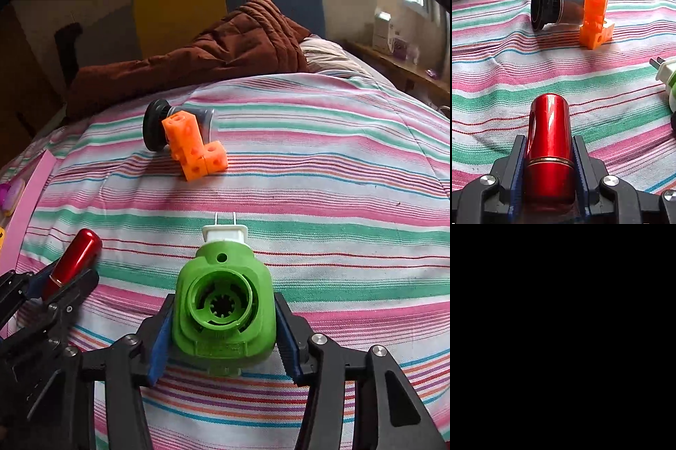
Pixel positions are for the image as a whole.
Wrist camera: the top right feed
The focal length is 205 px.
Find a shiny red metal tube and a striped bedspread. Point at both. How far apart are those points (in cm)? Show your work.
Shiny red metal tube: at (549, 118), depth ≈ 11.6 cm
Striped bedspread: at (453, 88), depth ≈ 15.6 cm
Gap in the image plane ≈ 8.1 cm
Depth gap = 15.6 - 11.6 = 4.0 cm
Total distance = √(gap in the image plane² + depth gap²) = √(8.1² + 4.0²) = 9.0 cm
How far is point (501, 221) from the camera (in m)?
0.063
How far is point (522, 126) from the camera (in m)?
0.136
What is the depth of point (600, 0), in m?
0.169
